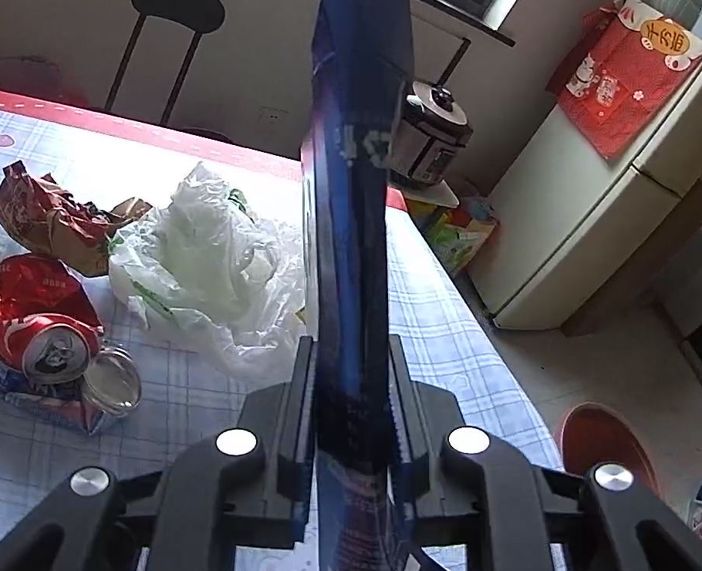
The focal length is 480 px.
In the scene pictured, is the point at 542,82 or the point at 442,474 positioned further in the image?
the point at 542,82

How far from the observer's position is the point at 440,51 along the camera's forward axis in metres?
1.451

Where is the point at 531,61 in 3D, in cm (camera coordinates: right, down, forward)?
(69.8, -84.3, 158.0)

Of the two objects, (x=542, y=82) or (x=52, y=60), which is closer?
(x=52, y=60)

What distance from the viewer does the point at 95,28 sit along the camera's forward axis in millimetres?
1002

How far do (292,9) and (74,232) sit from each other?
1.168 meters

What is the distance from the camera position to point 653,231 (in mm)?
1689

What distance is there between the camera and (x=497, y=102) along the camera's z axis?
5.561 ft

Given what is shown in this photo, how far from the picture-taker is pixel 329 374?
3.74 inches

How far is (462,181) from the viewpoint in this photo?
1967 mm

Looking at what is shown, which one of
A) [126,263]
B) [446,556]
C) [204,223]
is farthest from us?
[446,556]

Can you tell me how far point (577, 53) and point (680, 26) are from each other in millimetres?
441

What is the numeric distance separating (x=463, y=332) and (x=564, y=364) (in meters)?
1.664

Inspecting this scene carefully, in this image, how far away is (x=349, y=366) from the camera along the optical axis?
90 mm

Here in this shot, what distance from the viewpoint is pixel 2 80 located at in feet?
3.070

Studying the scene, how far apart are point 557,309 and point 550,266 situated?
0.356 metres

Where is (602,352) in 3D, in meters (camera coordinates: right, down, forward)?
(1.287, 0.369, 2.182)

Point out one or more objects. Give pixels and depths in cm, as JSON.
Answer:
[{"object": "flattened dark blue carton", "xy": [356, 220], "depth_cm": 8.2}, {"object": "white plastic bag", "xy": [209, 266], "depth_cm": 31.1}, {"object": "brown wrapper", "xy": [55, 220], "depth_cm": 28.6}]
